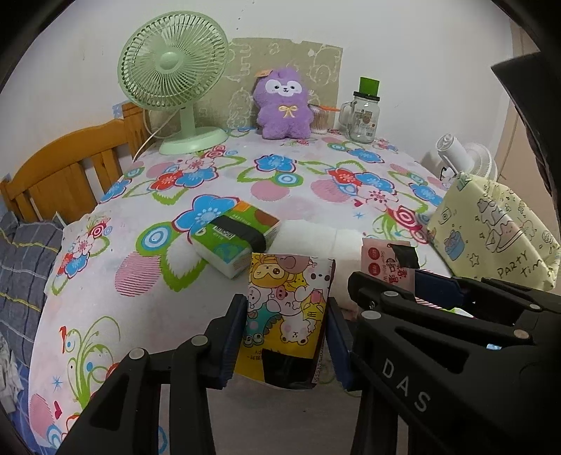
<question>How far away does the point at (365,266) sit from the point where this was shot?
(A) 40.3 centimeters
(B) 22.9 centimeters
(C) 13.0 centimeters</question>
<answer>(C)</answer>
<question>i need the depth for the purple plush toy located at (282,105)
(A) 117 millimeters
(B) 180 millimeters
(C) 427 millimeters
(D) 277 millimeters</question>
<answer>(C)</answer>
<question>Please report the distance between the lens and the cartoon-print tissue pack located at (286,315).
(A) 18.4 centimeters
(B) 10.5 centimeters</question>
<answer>(B)</answer>
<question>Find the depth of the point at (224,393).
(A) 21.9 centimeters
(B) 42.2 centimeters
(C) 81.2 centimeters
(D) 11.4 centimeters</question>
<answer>(D)</answer>
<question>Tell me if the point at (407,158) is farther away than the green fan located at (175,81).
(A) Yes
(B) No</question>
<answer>(A)</answer>
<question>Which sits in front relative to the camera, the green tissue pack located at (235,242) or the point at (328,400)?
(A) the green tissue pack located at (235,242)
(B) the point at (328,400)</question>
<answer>(B)</answer>
